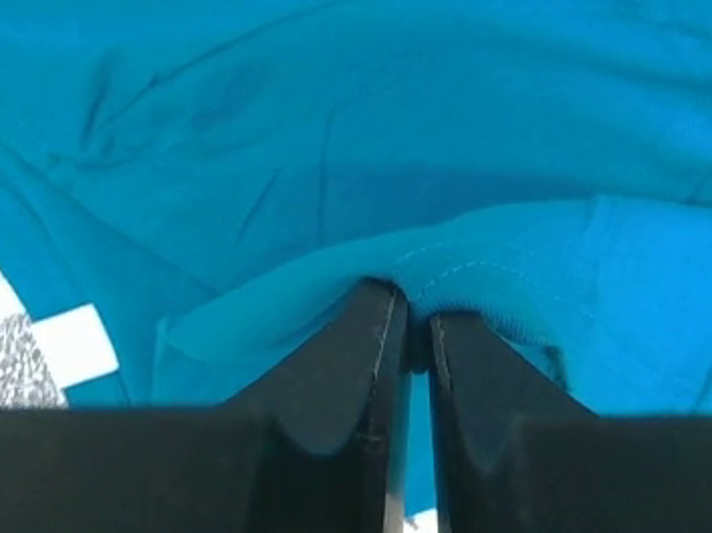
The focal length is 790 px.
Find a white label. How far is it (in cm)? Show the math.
Pixel: (71, 338)
Opposite edges: (64, 313), (86, 380)
Size in the image = √((86 − 64)² + (380 − 313)²) = 71 px
Actual size ≈ 2.6 cm
Depth = focal length × actual size ÷ size in the image = 790 × 2.6 ÷ 71 = 28.9 cm
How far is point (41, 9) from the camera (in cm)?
25.6
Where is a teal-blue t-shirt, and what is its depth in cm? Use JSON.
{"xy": [646, 35], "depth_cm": 25.0}
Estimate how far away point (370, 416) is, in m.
0.077
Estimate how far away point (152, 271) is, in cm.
27.7
